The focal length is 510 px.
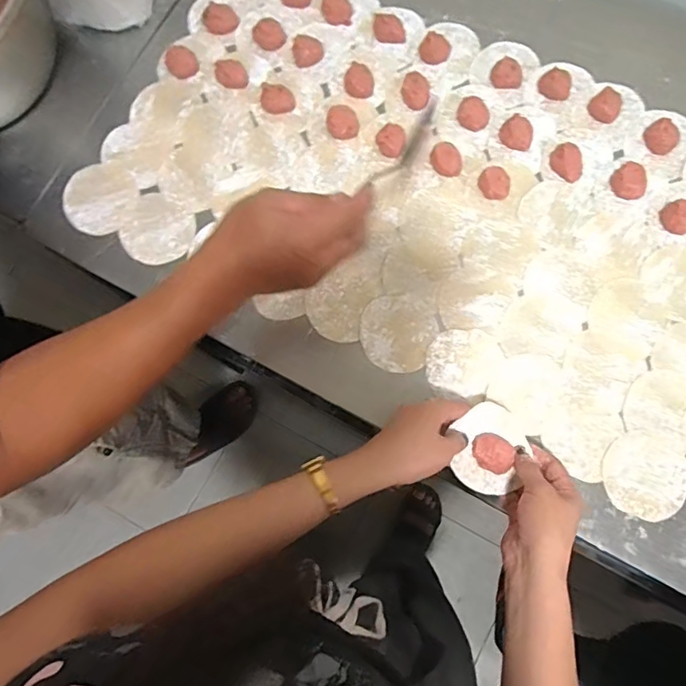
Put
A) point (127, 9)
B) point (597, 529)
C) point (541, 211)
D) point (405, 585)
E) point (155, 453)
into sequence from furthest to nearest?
point (405, 585) > point (155, 453) > point (127, 9) > point (541, 211) > point (597, 529)

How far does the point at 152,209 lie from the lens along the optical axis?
57.2 centimetres

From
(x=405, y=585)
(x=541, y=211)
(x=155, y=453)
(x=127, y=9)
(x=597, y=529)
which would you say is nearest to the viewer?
(x=597, y=529)

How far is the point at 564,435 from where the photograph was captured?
0.49m

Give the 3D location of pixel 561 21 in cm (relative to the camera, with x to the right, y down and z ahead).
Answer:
(25.4, -37.1, 60.3)

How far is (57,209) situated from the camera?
57.4 centimetres

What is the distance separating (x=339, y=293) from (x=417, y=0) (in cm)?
37.5

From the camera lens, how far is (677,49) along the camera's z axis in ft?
1.92

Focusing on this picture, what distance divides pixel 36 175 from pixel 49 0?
20.9 cm

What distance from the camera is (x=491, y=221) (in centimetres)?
55.2

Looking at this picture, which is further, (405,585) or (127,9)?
(405,585)

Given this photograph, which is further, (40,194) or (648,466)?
(40,194)

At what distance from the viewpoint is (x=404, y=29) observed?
608 millimetres

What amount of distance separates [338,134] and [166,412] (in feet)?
1.76

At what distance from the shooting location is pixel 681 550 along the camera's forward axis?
0.46 m

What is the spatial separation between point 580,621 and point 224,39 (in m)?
1.28

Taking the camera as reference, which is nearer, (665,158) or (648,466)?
(648,466)

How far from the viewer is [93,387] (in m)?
0.37

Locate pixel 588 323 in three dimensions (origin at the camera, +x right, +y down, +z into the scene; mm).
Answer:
(254, -19, 517)

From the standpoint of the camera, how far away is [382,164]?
0.58m

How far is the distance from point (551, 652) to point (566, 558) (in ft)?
0.22

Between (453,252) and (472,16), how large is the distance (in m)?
0.30

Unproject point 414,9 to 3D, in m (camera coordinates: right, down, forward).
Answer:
(0.086, -0.393, 0.621)
